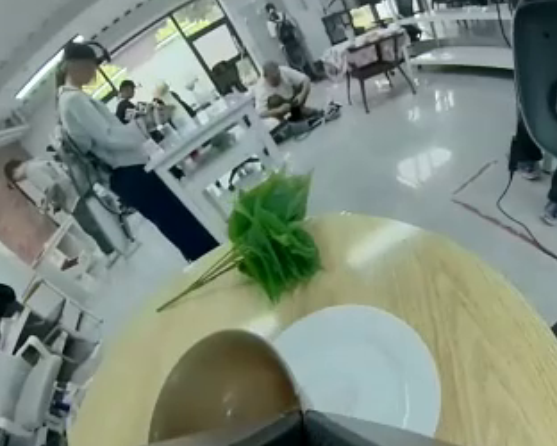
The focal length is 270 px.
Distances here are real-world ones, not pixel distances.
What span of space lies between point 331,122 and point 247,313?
2.813 metres

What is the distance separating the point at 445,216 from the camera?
3.744ft

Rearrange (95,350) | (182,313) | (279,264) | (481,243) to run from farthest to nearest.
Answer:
(95,350) → (481,243) → (182,313) → (279,264)

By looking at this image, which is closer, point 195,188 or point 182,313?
point 182,313

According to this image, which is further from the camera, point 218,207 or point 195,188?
point 218,207

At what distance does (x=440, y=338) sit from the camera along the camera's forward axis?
16.6 cm

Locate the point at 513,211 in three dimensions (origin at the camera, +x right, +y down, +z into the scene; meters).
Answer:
(1.025, -0.101, 0.955)

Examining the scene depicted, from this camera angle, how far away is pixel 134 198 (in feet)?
4.779

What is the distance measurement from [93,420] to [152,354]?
145mm

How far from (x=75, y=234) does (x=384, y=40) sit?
435.5cm

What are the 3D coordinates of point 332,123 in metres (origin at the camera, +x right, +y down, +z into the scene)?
(0.535, -1.023, 2.723)

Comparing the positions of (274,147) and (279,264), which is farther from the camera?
(274,147)

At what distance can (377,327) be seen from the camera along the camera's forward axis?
0.189 metres

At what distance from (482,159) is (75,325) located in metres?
3.601

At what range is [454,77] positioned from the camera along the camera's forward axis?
2.385 m

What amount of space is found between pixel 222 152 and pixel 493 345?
4.983 feet

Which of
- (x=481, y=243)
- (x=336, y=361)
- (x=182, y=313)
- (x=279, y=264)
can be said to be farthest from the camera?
(x=481, y=243)

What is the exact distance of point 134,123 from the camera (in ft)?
4.227

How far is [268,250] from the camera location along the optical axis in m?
0.265

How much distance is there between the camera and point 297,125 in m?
2.883

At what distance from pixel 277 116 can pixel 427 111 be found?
157.5 cm

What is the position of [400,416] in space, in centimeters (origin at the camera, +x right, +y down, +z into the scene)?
(7.8, 12.2, 13.3)

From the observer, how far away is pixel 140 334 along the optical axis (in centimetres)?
37.0
